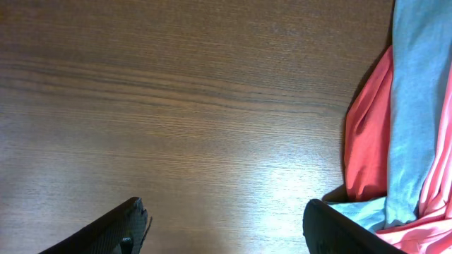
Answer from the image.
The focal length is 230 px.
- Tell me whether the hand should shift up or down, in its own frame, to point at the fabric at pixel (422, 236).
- down
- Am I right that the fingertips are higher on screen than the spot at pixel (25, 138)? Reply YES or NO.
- NO
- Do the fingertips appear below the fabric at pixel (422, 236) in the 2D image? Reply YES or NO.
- NO
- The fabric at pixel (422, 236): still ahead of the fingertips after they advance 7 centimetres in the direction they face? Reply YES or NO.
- YES
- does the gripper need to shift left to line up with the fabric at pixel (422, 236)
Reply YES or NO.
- NO
